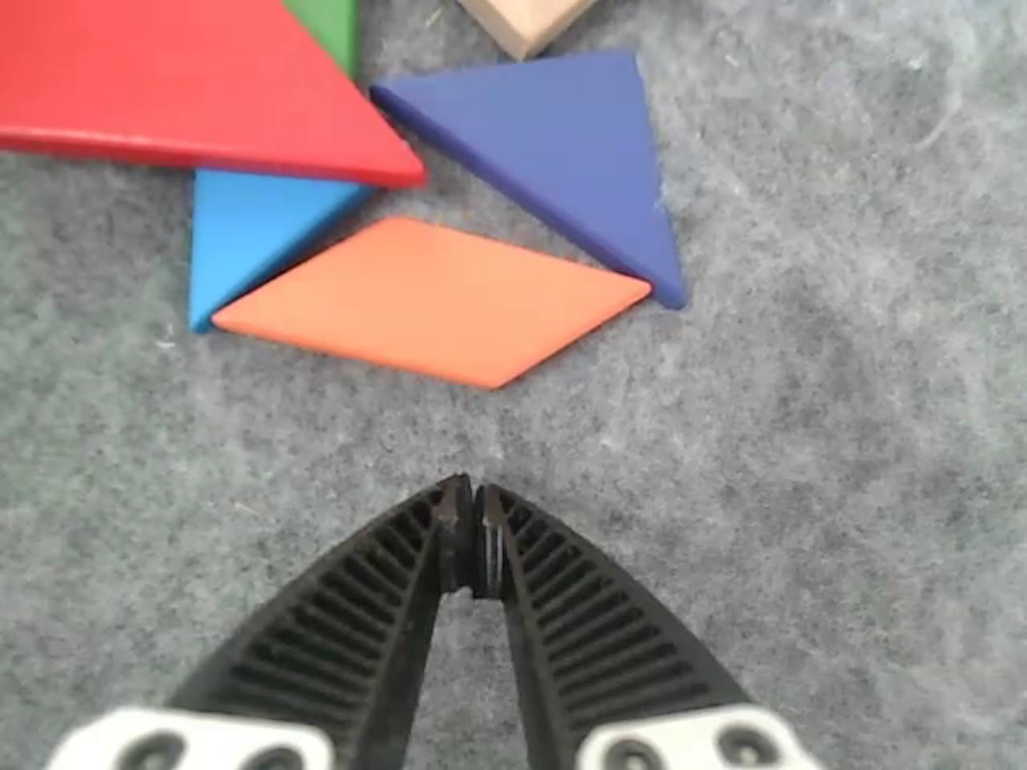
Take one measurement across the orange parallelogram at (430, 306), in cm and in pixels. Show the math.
True size ≈ 2.6 cm
Opposite edges: (416, 371), (448, 227)
Size in pixels = √((448 − 416)² + (371 − 227)²) = 148 px
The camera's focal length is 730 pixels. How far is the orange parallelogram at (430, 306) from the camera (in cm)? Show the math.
Depth = focal length × true size ÷ size in pixels = 730 × 2.6 ÷ 148 = 12.8 cm
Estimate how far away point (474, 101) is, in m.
0.131
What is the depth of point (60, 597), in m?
0.124
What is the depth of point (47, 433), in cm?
12.5
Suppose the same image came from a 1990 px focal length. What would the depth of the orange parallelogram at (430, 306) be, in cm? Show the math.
Depth = focal length × true size ÷ size in pixels = 1990 × 2.6 ÷ 148 = 35.0 cm
